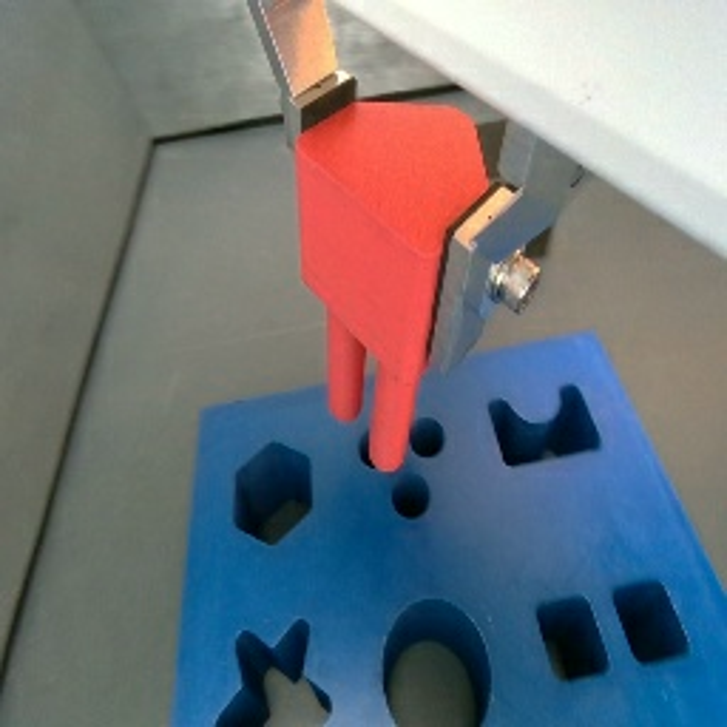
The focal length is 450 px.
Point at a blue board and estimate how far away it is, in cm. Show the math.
Position in the image: (532, 526)
Endpoints: (191, 531), (691, 531)
Apparent span = 691 - 191 = 500 px
True span ≈ 23.0 cm
Distance = focal length × true span / apparent span = 450 × 23.0 / 500 = 20.7 cm
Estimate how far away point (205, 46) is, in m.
0.495
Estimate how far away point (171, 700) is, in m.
0.226
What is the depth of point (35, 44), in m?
0.423
